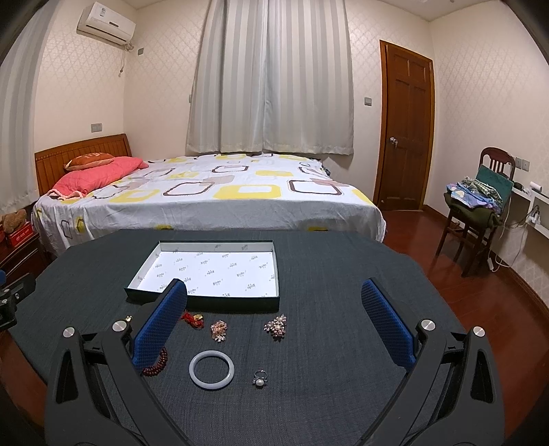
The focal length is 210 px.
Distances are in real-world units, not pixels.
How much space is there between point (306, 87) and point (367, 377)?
2.108m

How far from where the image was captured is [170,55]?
1557 mm

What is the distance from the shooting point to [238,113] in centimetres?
180.5

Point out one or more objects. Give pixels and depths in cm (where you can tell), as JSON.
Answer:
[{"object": "white bangle", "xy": [212, 370]}, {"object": "pearl ring", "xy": [260, 378]}, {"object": "door", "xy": [407, 130], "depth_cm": 188.8}]

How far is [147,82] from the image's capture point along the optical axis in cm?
165.6

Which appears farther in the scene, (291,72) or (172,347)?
(291,72)

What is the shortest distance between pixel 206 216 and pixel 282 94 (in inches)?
61.95

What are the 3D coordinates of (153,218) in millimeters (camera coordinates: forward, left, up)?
(737, 476, 10)

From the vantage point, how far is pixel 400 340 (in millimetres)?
64

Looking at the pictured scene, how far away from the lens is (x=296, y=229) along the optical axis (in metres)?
0.743

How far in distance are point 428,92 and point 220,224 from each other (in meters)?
2.740

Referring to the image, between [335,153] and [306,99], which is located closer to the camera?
[306,99]

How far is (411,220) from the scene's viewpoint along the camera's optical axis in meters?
2.028

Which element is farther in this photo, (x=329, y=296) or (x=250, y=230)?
(x=250, y=230)

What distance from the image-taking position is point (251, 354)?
282 mm

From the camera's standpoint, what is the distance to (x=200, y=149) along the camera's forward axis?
6.354 ft

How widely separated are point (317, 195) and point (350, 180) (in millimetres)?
1552

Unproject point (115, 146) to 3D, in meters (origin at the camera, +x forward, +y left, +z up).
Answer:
(1.701, 1.725, 0.806)
